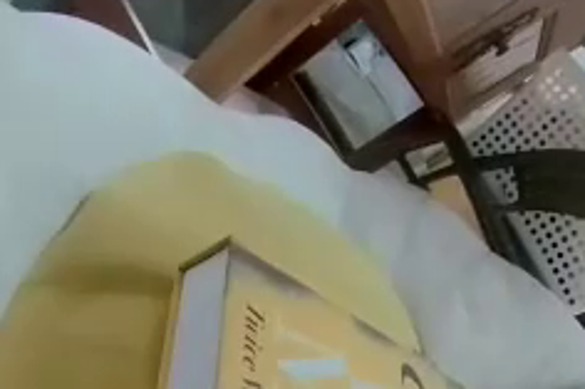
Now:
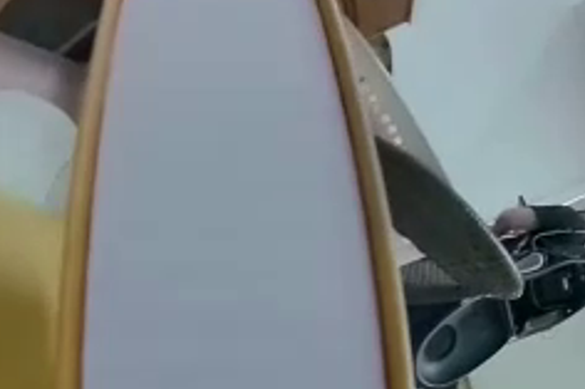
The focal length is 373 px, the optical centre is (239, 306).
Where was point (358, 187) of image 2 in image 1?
moved
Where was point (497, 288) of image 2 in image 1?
out of view
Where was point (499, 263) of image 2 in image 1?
out of view
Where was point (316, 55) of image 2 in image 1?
moved
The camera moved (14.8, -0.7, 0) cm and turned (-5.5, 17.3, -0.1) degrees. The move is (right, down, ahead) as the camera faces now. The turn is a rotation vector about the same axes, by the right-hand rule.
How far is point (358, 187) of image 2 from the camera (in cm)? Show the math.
In image 1: it moved, so can't triangulate
Depth ≈ 6.1 cm
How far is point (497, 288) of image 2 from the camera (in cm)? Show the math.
In image 1: out of view, so can't triangulate
Depth ≈ 44.6 cm
